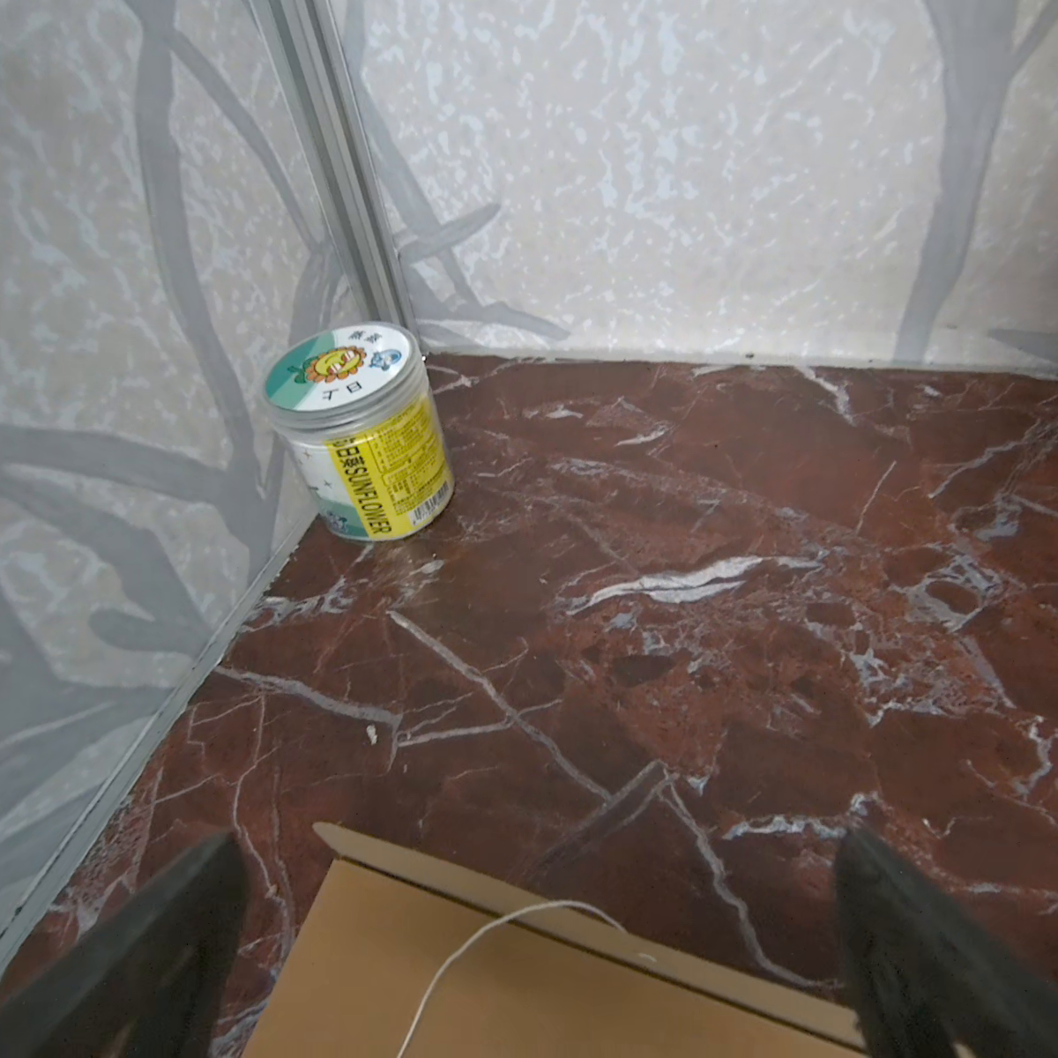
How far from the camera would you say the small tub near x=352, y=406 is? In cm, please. Depth: 28.1 cm.
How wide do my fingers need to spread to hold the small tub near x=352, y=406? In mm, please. About 75 mm, judging by the image.
